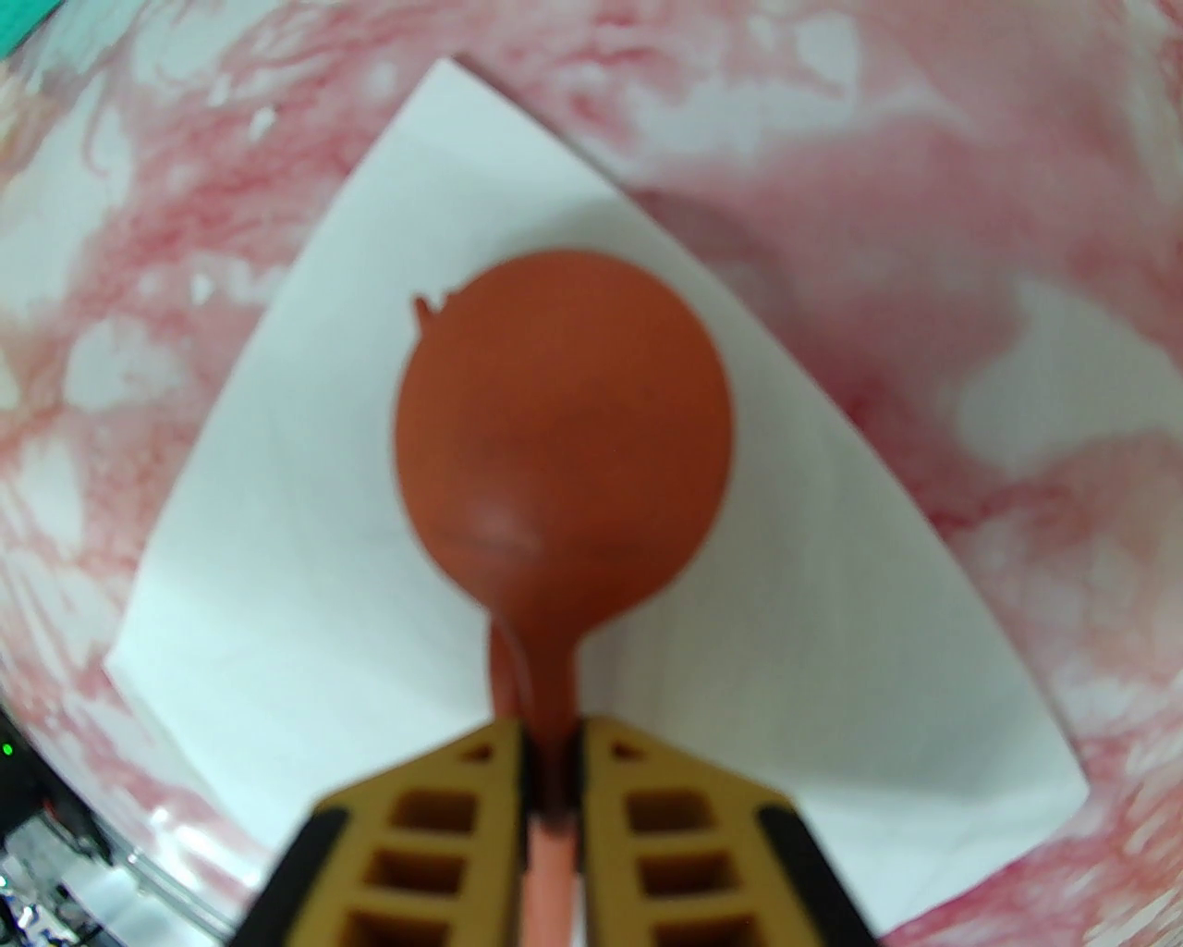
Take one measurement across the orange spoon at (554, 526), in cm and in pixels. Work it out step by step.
Real size ≈ 3.6 cm
Edge pixels: (449, 575), (731, 447)
Size in pixels = √((731 - 449)² + (575 - 447)²) = 310 px
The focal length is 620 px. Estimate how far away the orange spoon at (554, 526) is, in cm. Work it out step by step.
Distance = focal length × real size / size in pixels = 620 × 3.6 / 310 = 7.2 cm
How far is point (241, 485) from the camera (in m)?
0.12
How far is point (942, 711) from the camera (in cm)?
8.2
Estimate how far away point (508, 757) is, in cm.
7.5
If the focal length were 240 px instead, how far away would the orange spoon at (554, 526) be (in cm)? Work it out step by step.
Distance = focal length × real size / size in pixels = 240 × 3.6 / 310 = 2.8 cm
